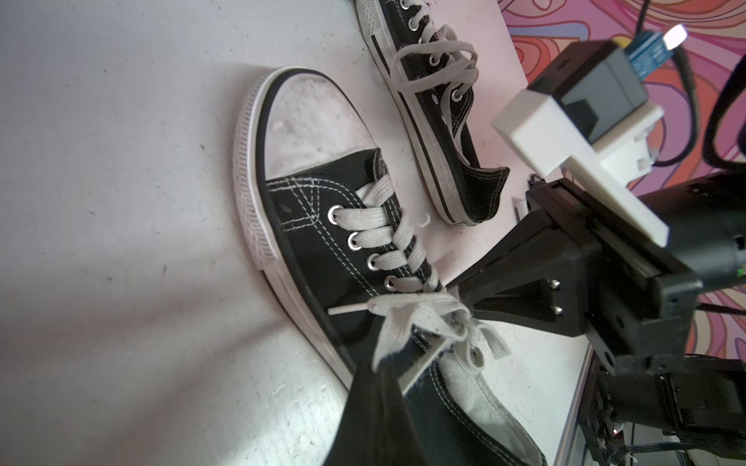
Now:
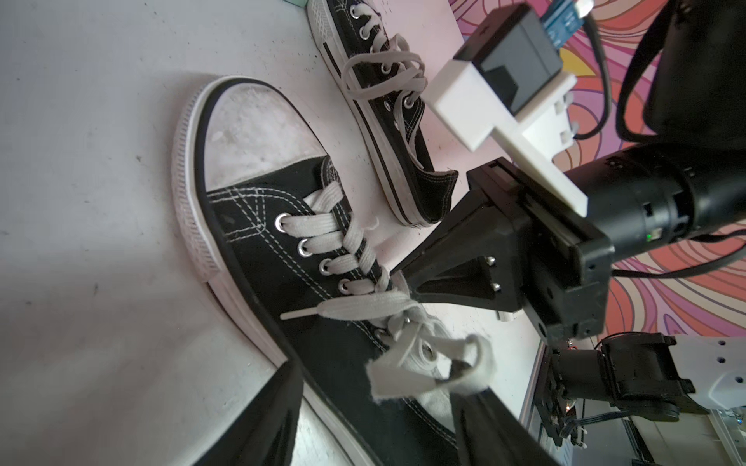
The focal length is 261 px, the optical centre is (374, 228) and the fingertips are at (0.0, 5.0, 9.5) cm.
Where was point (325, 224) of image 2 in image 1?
[376, 218]
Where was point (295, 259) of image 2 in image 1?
[345, 252]
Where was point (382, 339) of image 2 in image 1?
[426, 339]
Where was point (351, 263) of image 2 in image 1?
[400, 260]
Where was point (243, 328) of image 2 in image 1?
[294, 317]
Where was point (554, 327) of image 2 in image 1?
[624, 358]
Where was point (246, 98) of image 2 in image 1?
[304, 88]
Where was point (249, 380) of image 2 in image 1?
[296, 369]
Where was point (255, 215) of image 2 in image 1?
[309, 206]
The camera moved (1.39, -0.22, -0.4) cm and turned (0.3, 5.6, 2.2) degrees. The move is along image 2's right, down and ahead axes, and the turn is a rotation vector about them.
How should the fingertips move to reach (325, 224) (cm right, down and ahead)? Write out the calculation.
In image 1: (376, 218)
Lens distortion: small
Without the rotation = (376, 218) rotated by (-0.3, -5.6, -2.2) degrees = (350, 220)
Shift in x = 350 - 325 = 25 px
Pixels from centre = 350 - 374 = -24 px
Depth = (focal length · move right - pixels from centre · move ahead) / shift = (261 · 1.39 - (-24) · (-0.4)) / 25 = (362.79 - 9.6) / 25 = 353.19 / 25 = 14.1 cm
Right of the camera = (x - centre x) · depth / focal length = (325 - 374) · 14.1 / 261 = -2.6 cm
Down from the camera = (y - centre y) · depth / focal length = (224 - 228) · 14.1 / 261 = -0.2 cm
From the fingertips = (right, down, depth) - fingertips = (-2.6, -0.2, 14.1) - (0.0, 5.0, 9.5) = (-2.6, -5.2, 4.6) cm
Would the fingertips close on that exact spot? no
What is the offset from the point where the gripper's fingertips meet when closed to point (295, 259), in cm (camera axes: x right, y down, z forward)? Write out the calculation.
In image 1: (345, 252)
Lens distortion: small
Without the rotation = (345, 252) rotated by (-0.3, -5.6, -2.2) degrees = (320, 255)
Shift in x = 320 - 295 = 25 px
Pixels from centre = 320 - 374 = -54 px
Depth = (focal length · move right - pixels from centre · move ahead) / shift = (261 · 1.39 - (-54) · (-0.4)) / 25 = (362.79 - 21.6) / 25 = 341.19 / 25 = 13.6 cm
Right of the camera = (x - centre x) · depth / focal length = (295 - 374) · 13.6 / 261 = -4.1 cm
Down from the camera = (y - centre y) · depth / focal length = (259 - 228) · 13.6 / 261 = 1.6 cm
From the fingertips = (right, down, depth) - fingertips = (-4.1, 1.6, 13.6) - (0.0, 5.0, 9.5) = (-4.1, -3.4, 4.1) cm
Would the fingertips close on that exact spot? no
